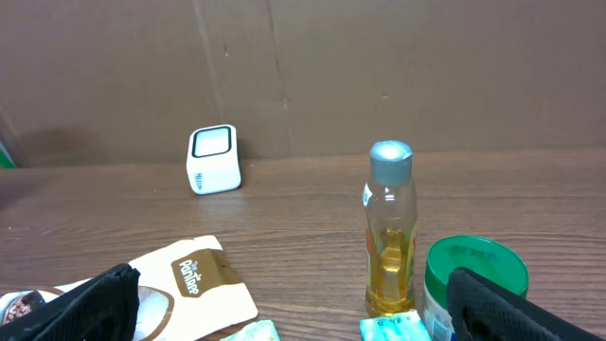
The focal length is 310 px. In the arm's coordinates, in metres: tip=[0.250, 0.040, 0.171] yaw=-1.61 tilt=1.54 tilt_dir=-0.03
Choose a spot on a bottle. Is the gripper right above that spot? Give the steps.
Bottle: pixel (390, 193)
Where the gripper would land: below the image
Error right in the image: about 0.060 m
Error up in the image: about 0.129 m
Image right, in the arm's axes = (cos(yaw), sin(yaw)) = (cos(-1.61), sin(-1.61)) = (-0.039, -0.999)
Image up, in the arm's axes = (-sin(yaw), cos(yaw)) = (0.999, -0.039)
Move = error right * image right + error up * image up = 0.060 * (-0.039, -0.999) + 0.129 * (0.999, -0.039) = (0.127, -0.065) m
Target = tip + move = (0.250, 0.040) + (0.127, -0.065) = (0.377, -0.025) m
Distance to move = sqrt(0.127^2 + (-0.065)^2) = 0.143 m
Lined up (within 0.02 m)? 0.143 >= 0.02, so no
